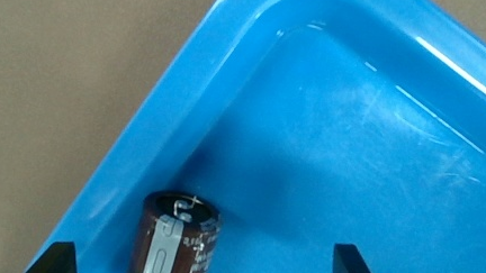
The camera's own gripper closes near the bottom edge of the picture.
Gripper needs to face the dark electrolytic capacitor seen at (179, 226). What's the shift across and up/down? Answer in millimetres. A rough figure will do.
7 to the left / 22 up
What's the camera's distance to the dark electrolytic capacitor seen at (179, 226)? Answer in millimetres. A rough figure will do. Just the number.
145
